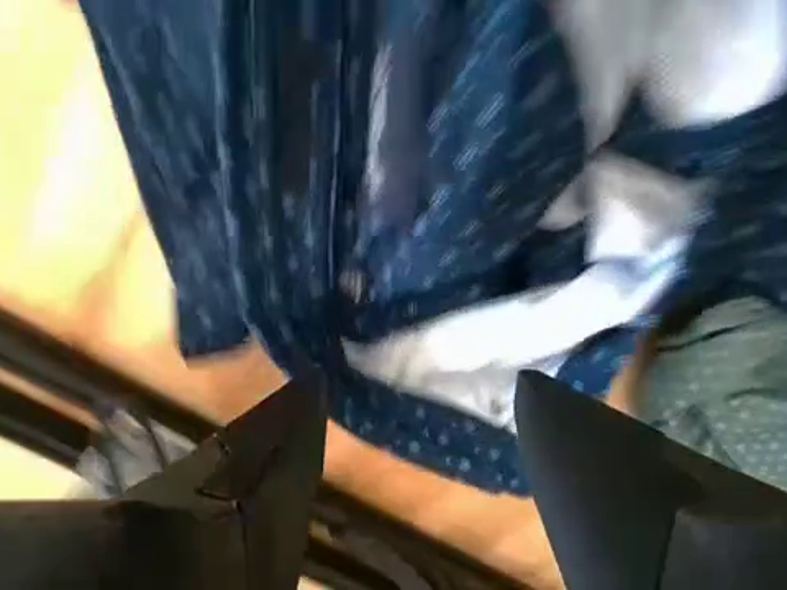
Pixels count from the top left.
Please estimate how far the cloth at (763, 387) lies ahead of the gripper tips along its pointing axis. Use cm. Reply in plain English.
Only counting the approach direction, the cloth at (763, 387) is forward of the fingertip plane by 11.1 cm.
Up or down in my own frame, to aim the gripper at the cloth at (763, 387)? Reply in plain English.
In the gripper's own frame, pointing straight at the cloth at (763, 387) requires the gripper to move down.
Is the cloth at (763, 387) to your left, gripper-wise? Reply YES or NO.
NO.
